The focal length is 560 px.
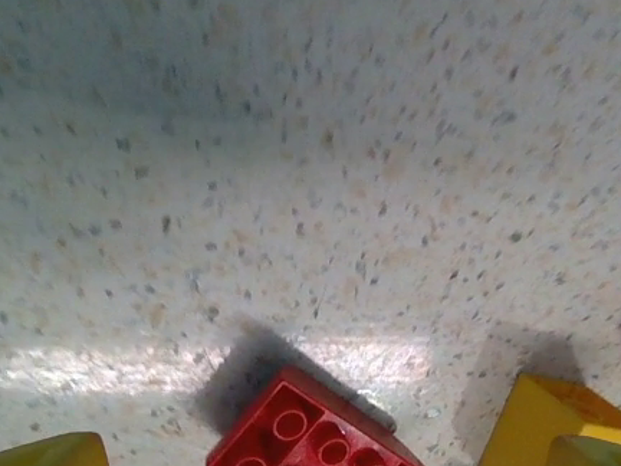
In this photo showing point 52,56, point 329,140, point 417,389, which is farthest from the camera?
point 417,389

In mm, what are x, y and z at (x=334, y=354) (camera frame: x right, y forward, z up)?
(7, 165, -36)

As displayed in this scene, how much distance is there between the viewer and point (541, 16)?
6.14 inches

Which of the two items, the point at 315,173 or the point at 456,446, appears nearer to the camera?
the point at 315,173

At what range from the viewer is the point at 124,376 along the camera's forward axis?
149 mm

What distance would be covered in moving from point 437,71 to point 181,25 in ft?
0.22

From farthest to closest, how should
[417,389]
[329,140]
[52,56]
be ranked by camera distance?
1. [417,389]
2. [329,140]
3. [52,56]

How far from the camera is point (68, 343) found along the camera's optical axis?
14.3 cm

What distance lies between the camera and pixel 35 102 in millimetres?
128

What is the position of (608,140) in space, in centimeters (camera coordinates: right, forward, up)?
(9.2, 17.2, 2.9)

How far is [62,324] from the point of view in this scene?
14.2 cm

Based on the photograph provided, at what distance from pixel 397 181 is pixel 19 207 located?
9.6 centimetres

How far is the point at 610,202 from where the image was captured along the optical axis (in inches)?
7.00

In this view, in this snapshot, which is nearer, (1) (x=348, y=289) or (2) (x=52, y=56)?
(2) (x=52, y=56)

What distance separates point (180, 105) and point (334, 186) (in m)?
0.04

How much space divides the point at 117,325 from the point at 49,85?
0.199 ft

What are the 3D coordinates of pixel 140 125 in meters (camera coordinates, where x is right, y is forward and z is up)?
(-0.041, 0.135, 0.026)

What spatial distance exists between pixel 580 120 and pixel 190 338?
130mm

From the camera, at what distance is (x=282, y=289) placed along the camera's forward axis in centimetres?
15.5

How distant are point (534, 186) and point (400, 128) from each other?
0.157 feet

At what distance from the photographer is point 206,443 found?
0.16 metres

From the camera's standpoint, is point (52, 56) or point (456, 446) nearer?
point (52, 56)

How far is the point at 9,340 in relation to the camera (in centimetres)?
13.9
